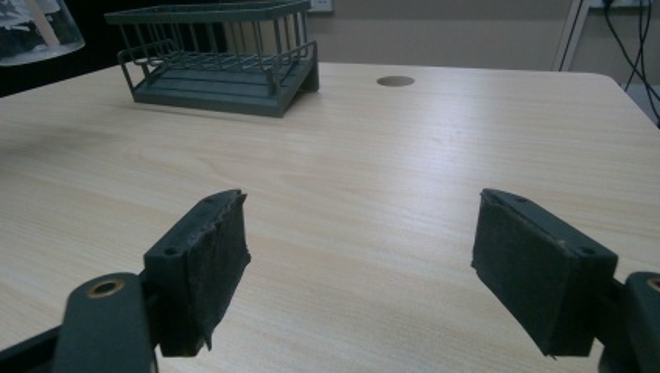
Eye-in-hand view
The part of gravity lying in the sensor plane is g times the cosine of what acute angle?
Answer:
34°
